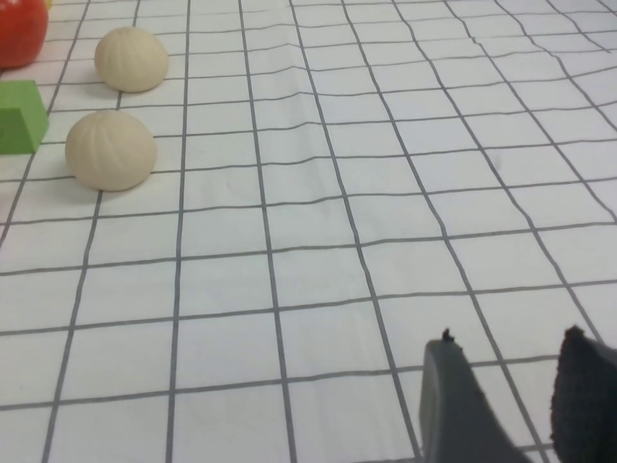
What's the as-the-crow-flies distance from the spot at pixel column 223, row 334 to the spot at pixel column 132, row 153? Give it in m.
Answer: 0.128 m.
Estimate the camera's range to the spot at pixel column 223, row 334. Give it in m.
Answer: 0.273 m.
From the camera, how far is the spot at pixel column 464, row 313? Give it in m.
Answer: 0.287 m.
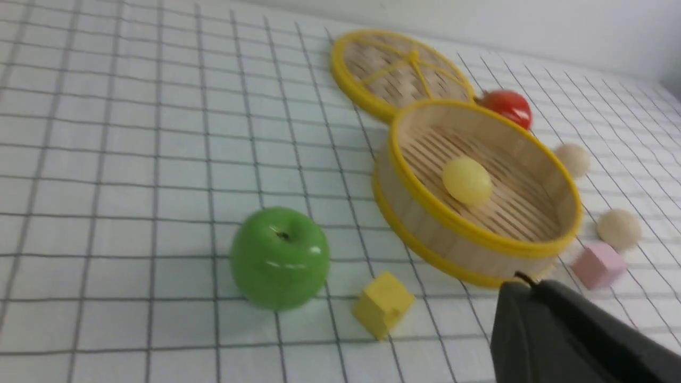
What's the as-the-crow-flies distance from the spot at pixel column 659, row 264 to the spot at pixel column 14, row 61? Give it in m.
Answer: 0.807 m.
Estimate the camera's range to the spot at pixel column 656, row 38. Give it in m.
Answer: 0.942 m.
From the camera, how far is the spot at pixel column 257, row 127? Give it in m.
Answer: 0.553 m.
